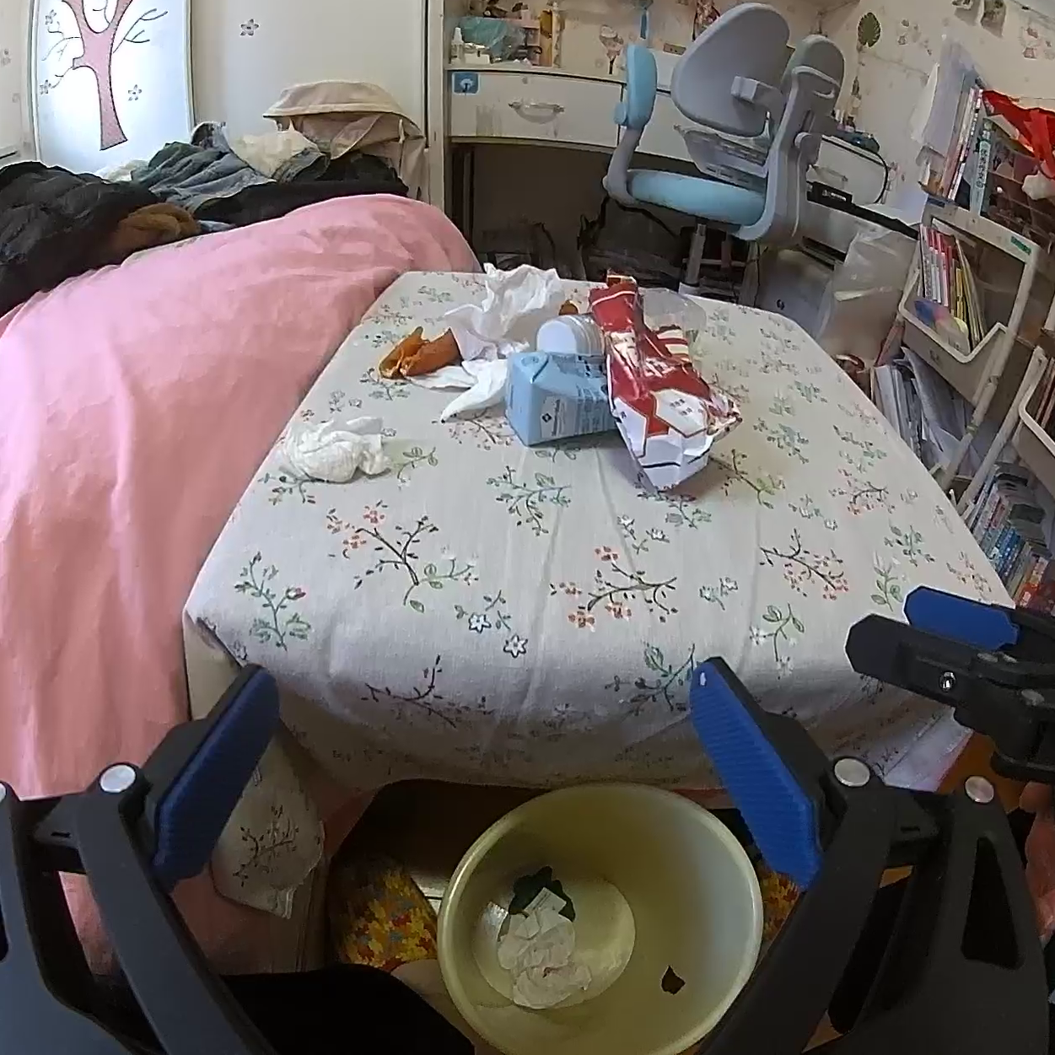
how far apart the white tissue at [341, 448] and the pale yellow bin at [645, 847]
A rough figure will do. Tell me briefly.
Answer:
About 15 in, straight-line.
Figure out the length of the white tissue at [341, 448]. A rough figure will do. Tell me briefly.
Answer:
around 2 in
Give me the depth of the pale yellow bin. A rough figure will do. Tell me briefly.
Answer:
The depth is 14 in.
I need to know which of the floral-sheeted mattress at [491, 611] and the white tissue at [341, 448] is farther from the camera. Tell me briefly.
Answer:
I think the white tissue.
